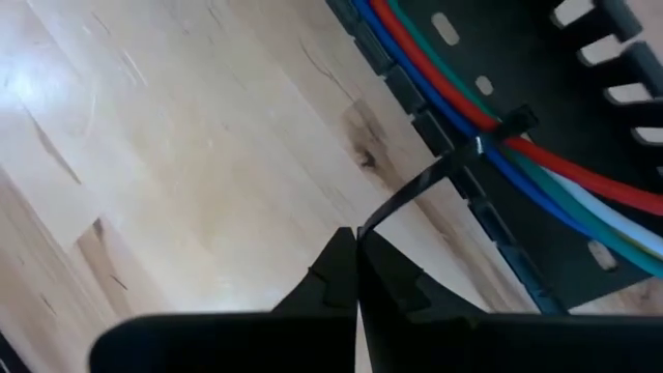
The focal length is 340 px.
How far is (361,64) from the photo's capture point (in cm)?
13.5

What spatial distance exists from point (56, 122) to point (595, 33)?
25.3 cm

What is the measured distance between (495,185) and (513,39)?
0.052 meters

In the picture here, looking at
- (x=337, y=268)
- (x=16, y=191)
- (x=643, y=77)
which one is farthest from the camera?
(x=16, y=191)

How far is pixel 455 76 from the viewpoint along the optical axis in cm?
11.7

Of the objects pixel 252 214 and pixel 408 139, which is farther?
pixel 252 214

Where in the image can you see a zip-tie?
[430,178]

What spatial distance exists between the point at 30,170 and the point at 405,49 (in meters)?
0.226

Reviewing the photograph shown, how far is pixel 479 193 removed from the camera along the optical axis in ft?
0.408

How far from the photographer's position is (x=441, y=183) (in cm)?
13.4

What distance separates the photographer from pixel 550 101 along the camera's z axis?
0.116 meters

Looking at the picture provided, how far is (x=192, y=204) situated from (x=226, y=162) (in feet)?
0.101

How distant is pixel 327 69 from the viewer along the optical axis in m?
0.139

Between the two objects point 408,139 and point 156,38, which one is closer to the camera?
point 408,139

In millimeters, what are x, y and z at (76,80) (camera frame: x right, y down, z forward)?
(-136, -57, 179)

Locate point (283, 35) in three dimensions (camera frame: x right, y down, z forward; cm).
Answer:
(-1.9, -6.3, 14.2)

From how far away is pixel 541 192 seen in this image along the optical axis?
0.361ft

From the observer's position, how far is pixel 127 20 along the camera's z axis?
0.533 ft
